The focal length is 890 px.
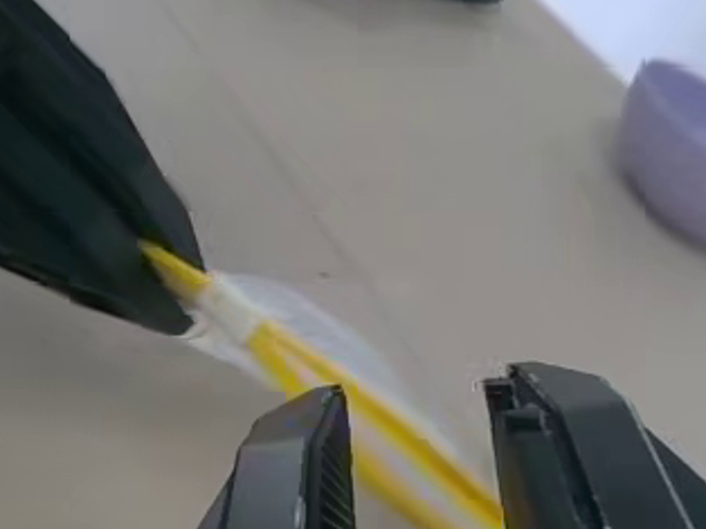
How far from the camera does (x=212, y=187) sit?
0.27 m

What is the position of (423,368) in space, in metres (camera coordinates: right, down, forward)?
(0.021, 0.031, 0.263)

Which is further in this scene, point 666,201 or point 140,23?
point 666,201

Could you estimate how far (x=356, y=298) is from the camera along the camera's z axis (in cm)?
26.8

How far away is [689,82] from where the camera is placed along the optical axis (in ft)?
1.68

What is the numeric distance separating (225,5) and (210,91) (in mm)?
67

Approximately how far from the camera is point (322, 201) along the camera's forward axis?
29.3 centimetres

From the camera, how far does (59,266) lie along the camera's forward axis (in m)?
0.15

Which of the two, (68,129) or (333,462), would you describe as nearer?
(333,462)

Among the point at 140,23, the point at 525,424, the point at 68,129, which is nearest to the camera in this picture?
the point at 525,424

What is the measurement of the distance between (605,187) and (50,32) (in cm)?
33.9

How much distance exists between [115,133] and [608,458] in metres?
0.11

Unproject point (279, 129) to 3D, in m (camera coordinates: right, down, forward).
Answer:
(-0.025, -0.046, 0.310)

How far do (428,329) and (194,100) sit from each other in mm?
106

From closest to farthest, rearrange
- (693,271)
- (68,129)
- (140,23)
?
(68,129) < (140,23) < (693,271)

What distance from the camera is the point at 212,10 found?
34.5 centimetres

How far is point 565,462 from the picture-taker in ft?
0.24

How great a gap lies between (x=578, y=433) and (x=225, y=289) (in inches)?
4.03

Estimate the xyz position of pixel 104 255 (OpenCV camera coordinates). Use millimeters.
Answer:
(-44, -1, 157)

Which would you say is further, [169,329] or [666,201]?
[666,201]

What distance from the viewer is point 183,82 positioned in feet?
0.98

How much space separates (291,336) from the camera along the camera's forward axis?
0.515ft
